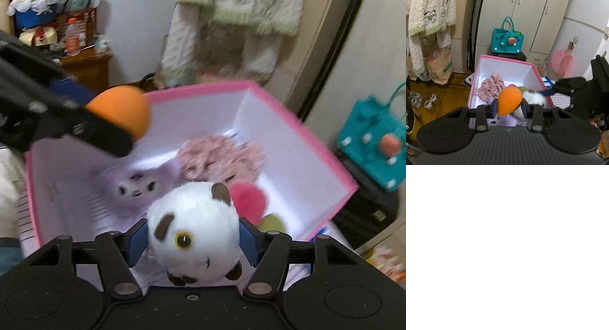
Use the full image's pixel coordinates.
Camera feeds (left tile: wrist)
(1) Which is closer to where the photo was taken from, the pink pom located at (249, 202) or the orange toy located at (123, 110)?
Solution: The orange toy.
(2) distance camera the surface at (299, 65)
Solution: The camera is 954 millimeters from the surface at (299, 65).
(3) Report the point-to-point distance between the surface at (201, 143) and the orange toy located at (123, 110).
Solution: They're about 190 millimeters apart.
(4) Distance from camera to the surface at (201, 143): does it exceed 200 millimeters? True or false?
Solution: True
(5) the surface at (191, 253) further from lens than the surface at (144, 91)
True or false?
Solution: False
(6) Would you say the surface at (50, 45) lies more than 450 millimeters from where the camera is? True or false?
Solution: True
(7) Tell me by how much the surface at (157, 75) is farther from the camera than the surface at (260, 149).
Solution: 1051 millimeters more distance.
